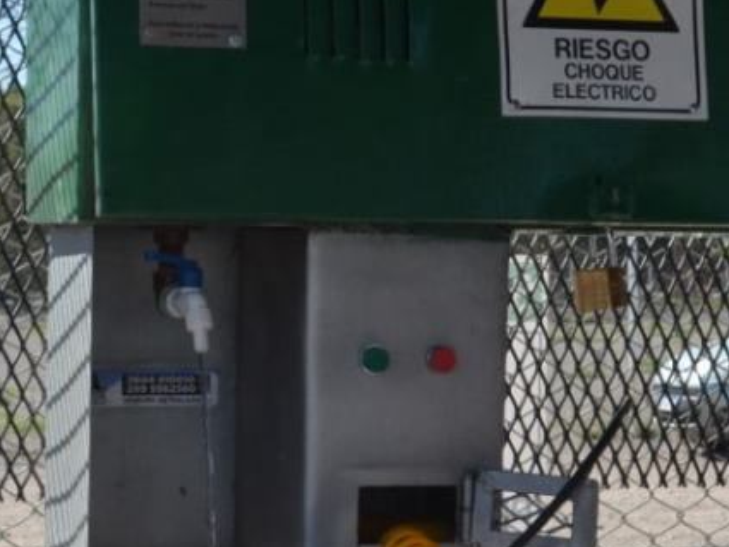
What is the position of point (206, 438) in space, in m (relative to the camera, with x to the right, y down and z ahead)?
(-0.19, 0.20, 2.59)

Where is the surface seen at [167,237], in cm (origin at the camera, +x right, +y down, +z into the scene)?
(-25, -4, 264)

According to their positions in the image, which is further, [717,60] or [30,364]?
[30,364]

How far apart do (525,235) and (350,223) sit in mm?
958

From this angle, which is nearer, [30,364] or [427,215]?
[427,215]

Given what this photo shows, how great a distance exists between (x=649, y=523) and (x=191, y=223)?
9059 mm

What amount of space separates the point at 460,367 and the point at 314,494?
240mm

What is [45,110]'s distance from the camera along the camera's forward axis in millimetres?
2651

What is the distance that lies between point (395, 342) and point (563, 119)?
1.12 feet

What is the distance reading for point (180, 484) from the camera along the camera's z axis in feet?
8.94

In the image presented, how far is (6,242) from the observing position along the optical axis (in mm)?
3126

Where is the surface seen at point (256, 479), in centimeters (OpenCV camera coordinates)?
(-14, 27, 274)

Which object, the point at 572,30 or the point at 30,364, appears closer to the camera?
the point at 572,30

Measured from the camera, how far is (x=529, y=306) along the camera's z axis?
11.5ft

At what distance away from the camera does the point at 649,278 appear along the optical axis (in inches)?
139

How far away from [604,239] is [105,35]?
958 mm

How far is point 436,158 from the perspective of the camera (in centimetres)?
252

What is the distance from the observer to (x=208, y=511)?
273 centimetres

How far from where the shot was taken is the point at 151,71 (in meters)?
2.41

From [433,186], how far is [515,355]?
1008 millimetres

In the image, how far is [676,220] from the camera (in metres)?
2.61
